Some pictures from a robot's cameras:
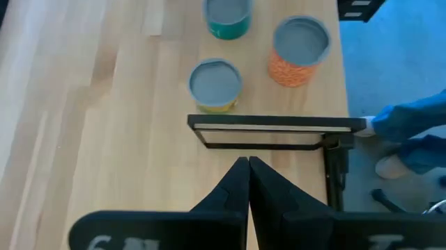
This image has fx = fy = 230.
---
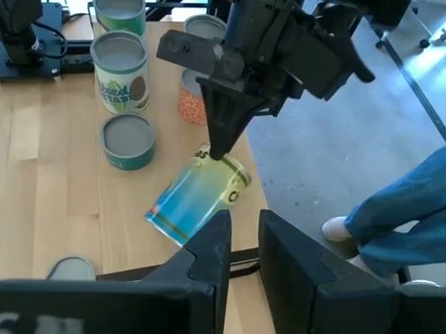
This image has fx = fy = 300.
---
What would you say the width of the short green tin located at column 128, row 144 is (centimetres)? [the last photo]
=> That'd be about 6.0 cm.
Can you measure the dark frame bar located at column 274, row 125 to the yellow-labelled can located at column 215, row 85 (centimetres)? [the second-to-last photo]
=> Estimated: 8.6 cm.
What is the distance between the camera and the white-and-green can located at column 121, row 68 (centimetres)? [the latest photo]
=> That's 33.5 cm.
